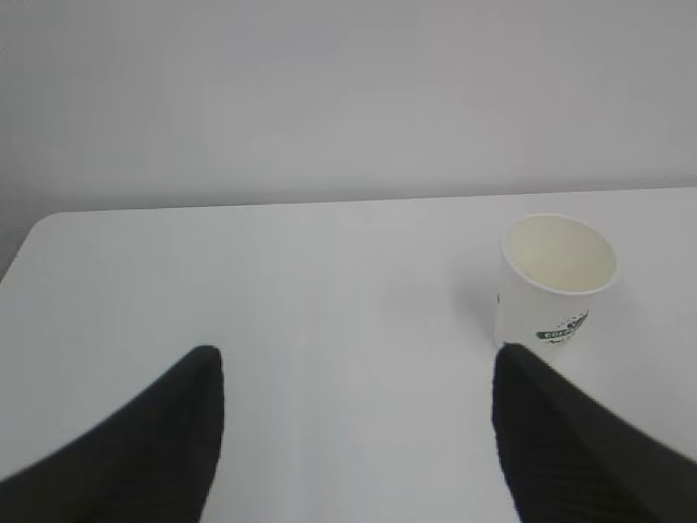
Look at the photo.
Q1. Taking 20cm as the threshold, is point [565, 320] beyond it from the camera?
A1. yes

Q2. Check which of point [379, 197] and point [383, 337] is farther from the camera.
A2. point [379, 197]

Q3. How far is point [102, 113] from me, looking through this camera? Roughly is fine.
A3. 57cm

